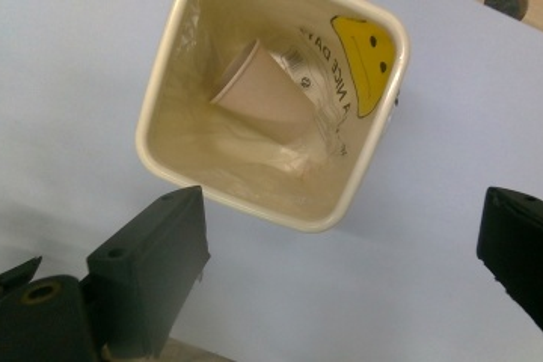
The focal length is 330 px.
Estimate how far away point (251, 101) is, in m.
0.286
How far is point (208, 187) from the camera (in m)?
0.233
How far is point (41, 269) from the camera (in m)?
0.392
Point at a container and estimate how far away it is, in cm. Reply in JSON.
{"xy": [335, 41], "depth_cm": 28.4}
